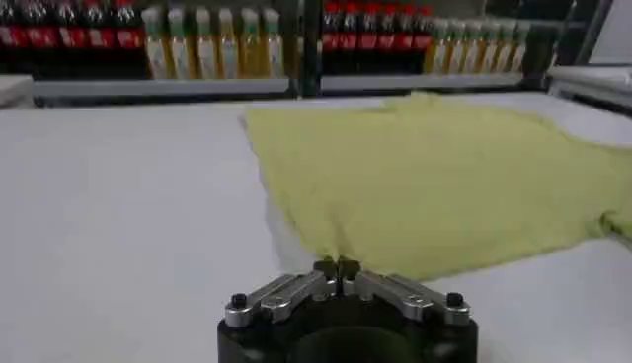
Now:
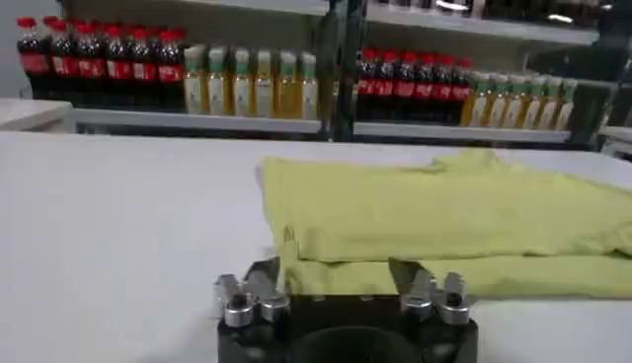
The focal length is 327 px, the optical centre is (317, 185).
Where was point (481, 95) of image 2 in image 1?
[441, 42]
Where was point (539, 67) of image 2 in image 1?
[498, 10]
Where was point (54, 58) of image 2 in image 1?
[1, 29]
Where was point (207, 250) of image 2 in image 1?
[202, 197]
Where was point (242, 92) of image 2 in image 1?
[207, 54]
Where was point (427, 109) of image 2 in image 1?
[390, 61]
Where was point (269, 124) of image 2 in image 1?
[237, 85]
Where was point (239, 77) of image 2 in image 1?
[202, 39]
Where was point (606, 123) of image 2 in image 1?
[554, 63]
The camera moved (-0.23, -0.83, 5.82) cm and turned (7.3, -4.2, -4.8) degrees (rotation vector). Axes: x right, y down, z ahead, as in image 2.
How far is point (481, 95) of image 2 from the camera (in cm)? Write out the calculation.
In image 1: (441, 42)
Lens distortion: small
Without the rotation = (441, 42) rotated by (-7.3, 4.2, 4.8) degrees = (473, 97)
Shift in x = 473 - 481 = -8 px, too small to triangulate
Depth ~ 116.2 cm
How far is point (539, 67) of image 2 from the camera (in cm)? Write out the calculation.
In image 1: (498, 10)
Lens distortion: small
Without the rotation = (498, 10) rotated by (-7.3, 4.2, 4.8) degrees = (532, 70)
Shift in x = 532 - 539 = -7 px, too small to triangulate
Depth ~ 144.0 cm
